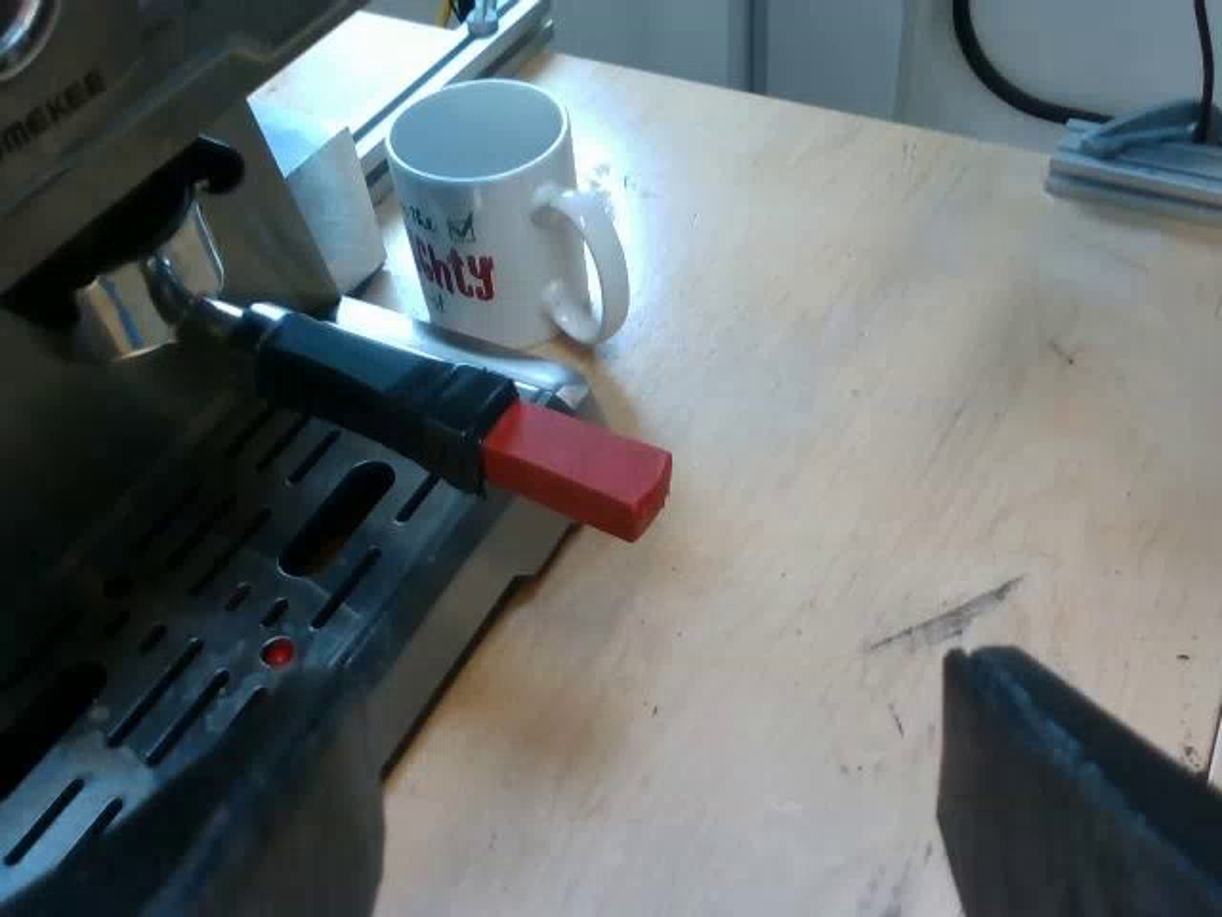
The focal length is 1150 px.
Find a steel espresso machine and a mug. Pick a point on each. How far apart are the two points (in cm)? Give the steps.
Steel espresso machine: at (256, 562), depth ≈ 39.9 cm
Mug: at (499, 218), depth ≈ 49.2 cm
Offset in the image plane ≈ 15.8 cm
Depth offset = 49.2 - 39.9 = 9.3 cm
Straight-line distance = √(offset in the image plane² + depth offset²) = √(15.8² + 9.3²) = 18.3 cm
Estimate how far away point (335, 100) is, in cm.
70.9
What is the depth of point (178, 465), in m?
0.432
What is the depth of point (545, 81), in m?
0.710
